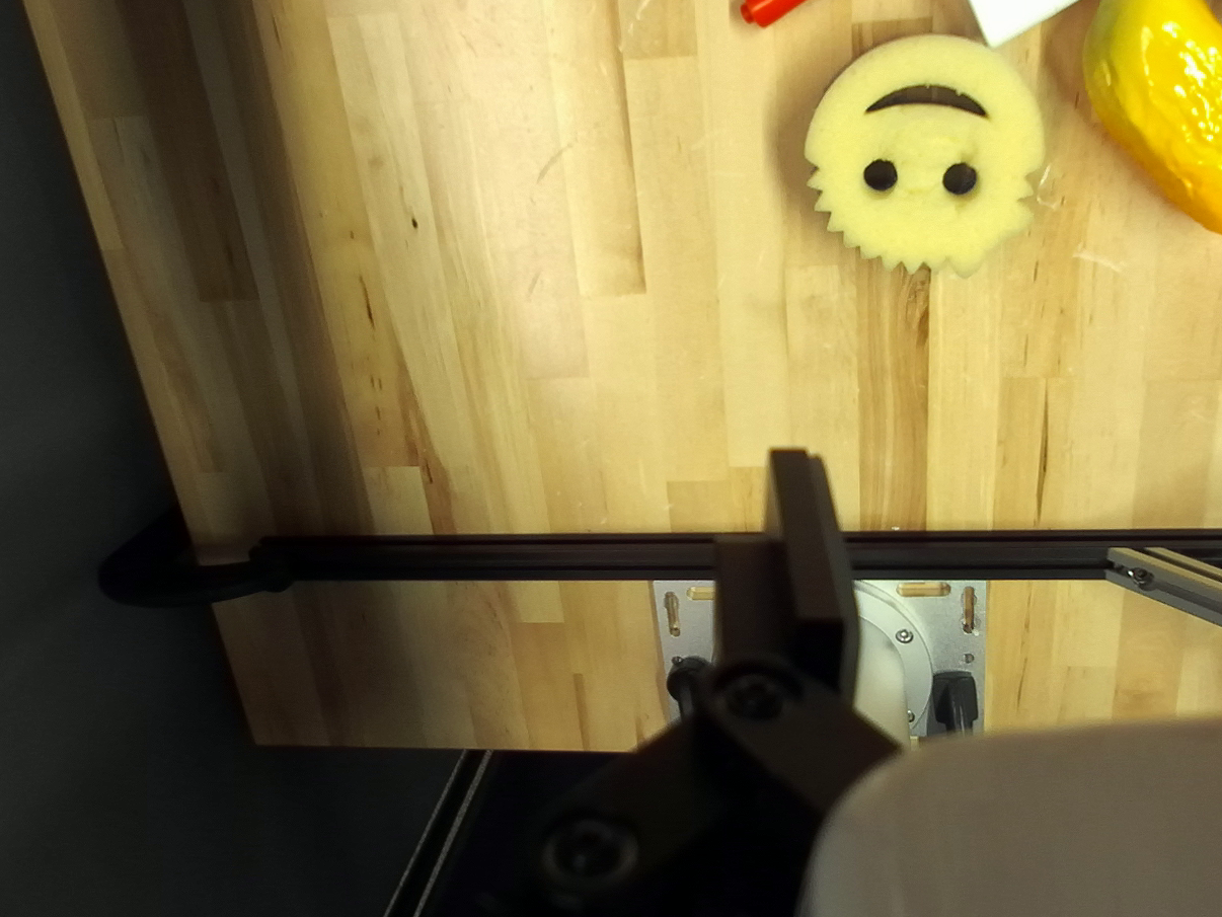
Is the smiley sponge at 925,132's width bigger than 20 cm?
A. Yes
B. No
B
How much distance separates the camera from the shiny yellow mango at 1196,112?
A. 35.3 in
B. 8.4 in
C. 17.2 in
C
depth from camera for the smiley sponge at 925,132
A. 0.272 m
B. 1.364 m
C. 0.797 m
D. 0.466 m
D
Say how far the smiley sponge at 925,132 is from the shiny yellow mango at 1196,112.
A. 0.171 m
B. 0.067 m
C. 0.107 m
C
